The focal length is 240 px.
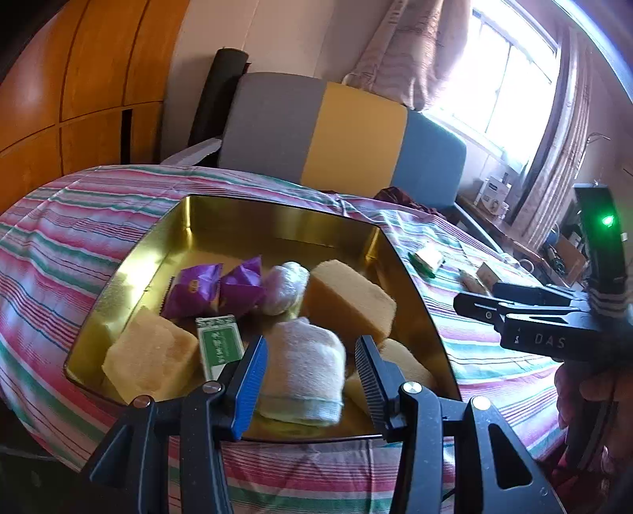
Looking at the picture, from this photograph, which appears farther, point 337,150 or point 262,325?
point 337,150

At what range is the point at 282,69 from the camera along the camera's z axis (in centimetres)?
89.5

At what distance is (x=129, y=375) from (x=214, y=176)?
45.4 cm

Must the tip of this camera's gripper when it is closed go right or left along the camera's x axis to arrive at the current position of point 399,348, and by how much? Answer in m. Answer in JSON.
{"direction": "right", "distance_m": 0.071}

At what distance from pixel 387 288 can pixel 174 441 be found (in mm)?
273

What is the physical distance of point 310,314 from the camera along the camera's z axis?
200mm

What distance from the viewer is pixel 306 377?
0.141 m

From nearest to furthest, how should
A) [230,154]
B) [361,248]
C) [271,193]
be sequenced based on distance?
1. [361,248]
2. [271,193]
3. [230,154]

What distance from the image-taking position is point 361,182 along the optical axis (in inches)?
38.54

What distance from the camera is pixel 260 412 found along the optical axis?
140 millimetres

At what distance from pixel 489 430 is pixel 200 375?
0.181 meters

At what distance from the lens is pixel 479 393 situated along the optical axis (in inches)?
8.09

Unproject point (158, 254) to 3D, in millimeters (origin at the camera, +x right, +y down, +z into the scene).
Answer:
(-171, -25, 235)

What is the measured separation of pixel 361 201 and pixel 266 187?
267 mm

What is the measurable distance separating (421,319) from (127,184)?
57.5 centimetres

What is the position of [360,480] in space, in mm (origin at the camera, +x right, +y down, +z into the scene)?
(36, 148, 128)

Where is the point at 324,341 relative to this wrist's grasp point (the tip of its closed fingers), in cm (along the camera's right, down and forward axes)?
(0.9, 1.0, 3.3)

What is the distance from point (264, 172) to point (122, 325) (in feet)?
3.039

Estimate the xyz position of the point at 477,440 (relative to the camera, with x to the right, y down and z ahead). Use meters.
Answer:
(0.049, 0.048, 0.046)

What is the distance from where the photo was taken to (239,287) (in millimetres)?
196

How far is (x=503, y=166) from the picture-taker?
1.169 m

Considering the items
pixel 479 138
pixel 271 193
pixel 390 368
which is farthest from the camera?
pixel 479 138

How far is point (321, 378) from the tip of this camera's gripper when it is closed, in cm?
3.3

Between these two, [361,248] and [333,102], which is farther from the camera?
[333,102]

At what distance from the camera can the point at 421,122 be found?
34.21 inches

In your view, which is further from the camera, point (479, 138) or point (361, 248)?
point (479, 138)

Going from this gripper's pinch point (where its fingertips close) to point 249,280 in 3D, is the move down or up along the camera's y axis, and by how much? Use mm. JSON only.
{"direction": "up", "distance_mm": 31}
